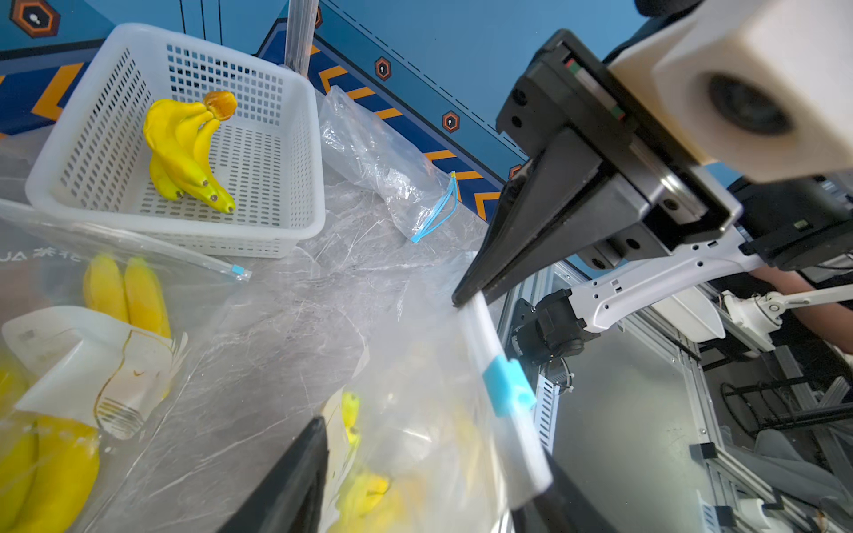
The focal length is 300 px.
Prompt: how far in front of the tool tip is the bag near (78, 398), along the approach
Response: I'd say 7.9 centimetres.

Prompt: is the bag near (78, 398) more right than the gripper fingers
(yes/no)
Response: no

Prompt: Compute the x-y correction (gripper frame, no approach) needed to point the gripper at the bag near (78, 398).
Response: It's 23.0 centimetres to the left and 8.1 centimetres down.

